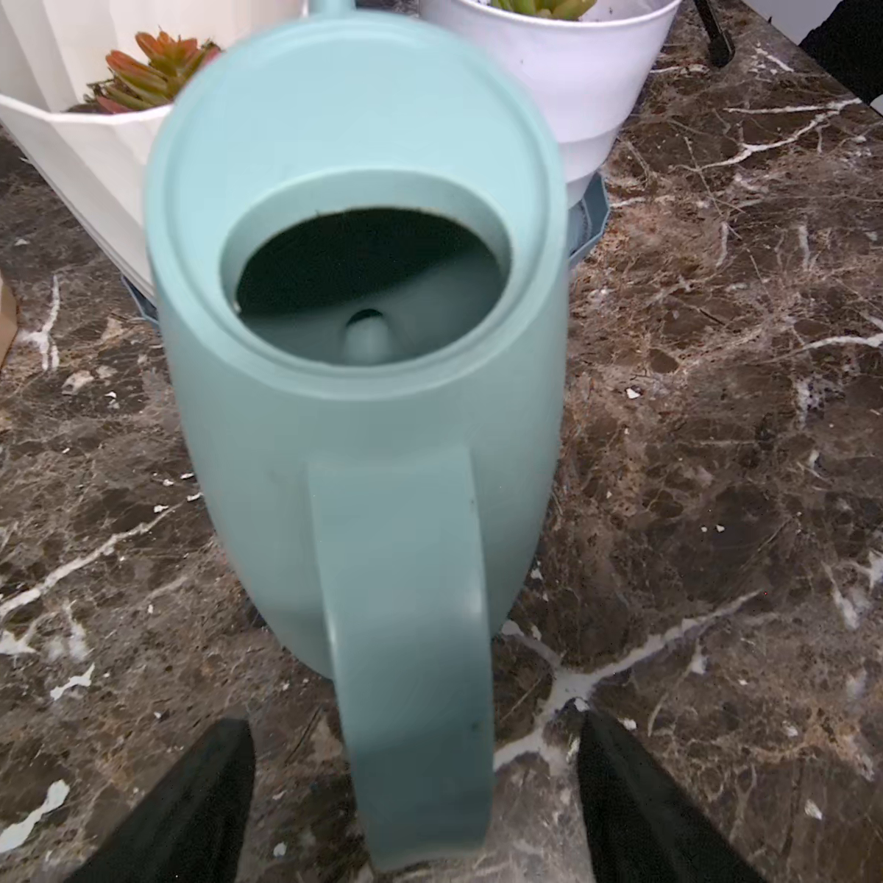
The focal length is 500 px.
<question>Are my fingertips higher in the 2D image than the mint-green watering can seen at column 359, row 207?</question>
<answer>No.</answer>
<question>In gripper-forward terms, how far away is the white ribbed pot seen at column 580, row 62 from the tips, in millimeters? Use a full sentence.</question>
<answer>In the gripper's forward direction, the gap from the tips to the white ribbed pot seen at column 580, row 62 measures 206 millimeters.</answer>
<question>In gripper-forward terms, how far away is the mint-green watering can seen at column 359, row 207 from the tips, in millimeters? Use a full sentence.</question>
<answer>In the gripper's forward direction, the gap from the tips to the mint-green watering can seen at column 359, row 207 measures 52 millimeters.</answer>
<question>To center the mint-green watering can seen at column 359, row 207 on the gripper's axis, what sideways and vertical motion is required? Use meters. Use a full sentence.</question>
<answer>To center the mint-green watering can seen at column 359, row 207 on the tool axis, the gripper moves 0.011 meters to the left and 0.085 meters up.</answer>
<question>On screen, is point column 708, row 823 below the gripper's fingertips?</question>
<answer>Yes.</answer>
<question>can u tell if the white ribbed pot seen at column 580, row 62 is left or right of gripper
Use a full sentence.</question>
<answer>Horizontally, the white ribbed pot seen at column 580, row 62 is offset from the gripper to the right.</answer>
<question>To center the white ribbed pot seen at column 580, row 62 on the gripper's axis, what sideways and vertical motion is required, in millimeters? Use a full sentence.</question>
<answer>To line the gripper up with the white ribbed pot seen at column 580, row 62 in its own frame, it should move 74 millimeters to the right and 135 millimeters up.</answer>
